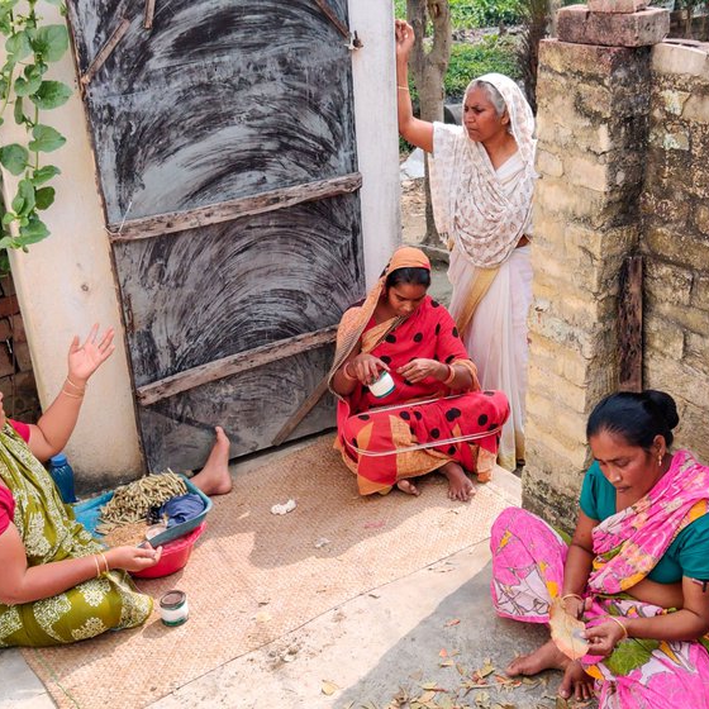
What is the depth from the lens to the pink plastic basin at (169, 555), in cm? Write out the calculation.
Edges: (144, 579), (205, 522)
Actual size across the view ≈ 35.8 cm
Size in the image = √((205 - 144)² + (579 - 522)²) = 83 px
Focal length ≈ 1000 px
Distance from the camera = focal length · actual size / size in the image = 1000 · 35.8 / 83 = 431.3 cm
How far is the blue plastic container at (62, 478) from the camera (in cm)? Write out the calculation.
Edges: (54, 456), (75, 502)
Actual size across the view ≈ 24.0 cm
Size in the image = √((75 - 54)² + (502 - 456)²) = 51 px
Distance from the camera = focal length · actual size / size in the image = 1000 · 24.0 / 51 = 470.6 cm
